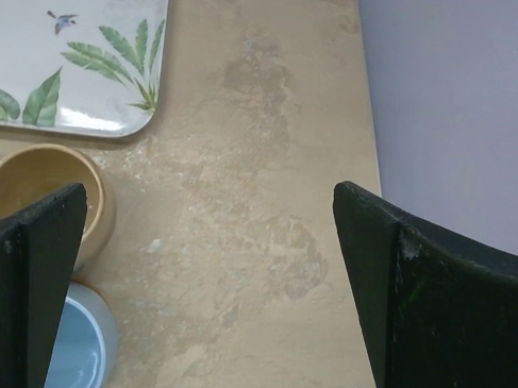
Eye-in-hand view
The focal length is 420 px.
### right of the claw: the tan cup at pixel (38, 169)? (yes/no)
no

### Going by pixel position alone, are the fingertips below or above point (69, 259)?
above

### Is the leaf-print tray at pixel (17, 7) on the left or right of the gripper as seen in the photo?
left

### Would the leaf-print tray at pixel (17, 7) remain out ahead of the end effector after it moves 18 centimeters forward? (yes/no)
yes

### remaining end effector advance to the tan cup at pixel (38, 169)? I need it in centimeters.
approx. 11 centimeters

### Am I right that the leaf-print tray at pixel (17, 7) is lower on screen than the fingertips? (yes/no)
no

